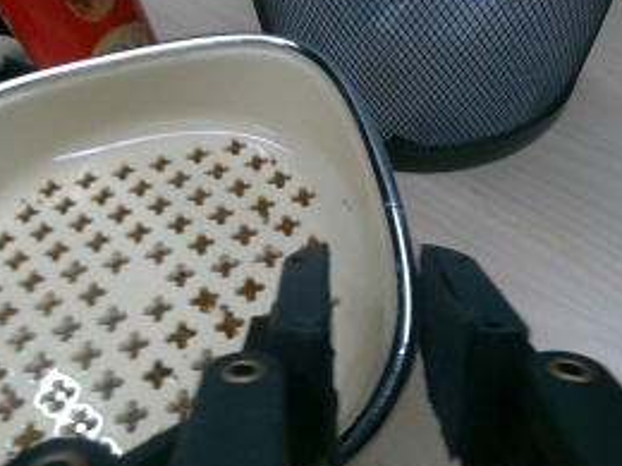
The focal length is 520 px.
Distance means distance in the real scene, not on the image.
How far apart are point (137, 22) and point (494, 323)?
0.27 m

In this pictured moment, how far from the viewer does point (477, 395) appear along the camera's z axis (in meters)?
0.08

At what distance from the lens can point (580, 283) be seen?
235mm

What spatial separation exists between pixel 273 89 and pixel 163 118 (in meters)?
0.04

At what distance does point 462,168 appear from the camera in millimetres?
286

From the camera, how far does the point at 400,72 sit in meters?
0.24

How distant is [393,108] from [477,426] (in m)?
0.21

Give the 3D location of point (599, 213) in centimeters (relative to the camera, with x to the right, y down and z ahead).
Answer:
(14.5, -1.0, 25.6)

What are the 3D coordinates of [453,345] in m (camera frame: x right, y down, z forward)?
(0.022, 0.018, 0.081)

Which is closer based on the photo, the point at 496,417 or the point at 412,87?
the point at 496,417

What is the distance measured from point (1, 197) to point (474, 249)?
20.1 centimetres

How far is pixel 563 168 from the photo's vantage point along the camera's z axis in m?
0.28

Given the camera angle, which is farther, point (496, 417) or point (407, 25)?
point (407, 25)

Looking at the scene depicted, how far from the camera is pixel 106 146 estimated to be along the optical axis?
182 mm

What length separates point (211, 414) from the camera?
0.06 metres

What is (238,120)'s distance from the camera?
0.577 ft

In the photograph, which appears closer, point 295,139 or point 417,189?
point 295,139

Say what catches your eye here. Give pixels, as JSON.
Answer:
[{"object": "bowl", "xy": [123, 266]}]
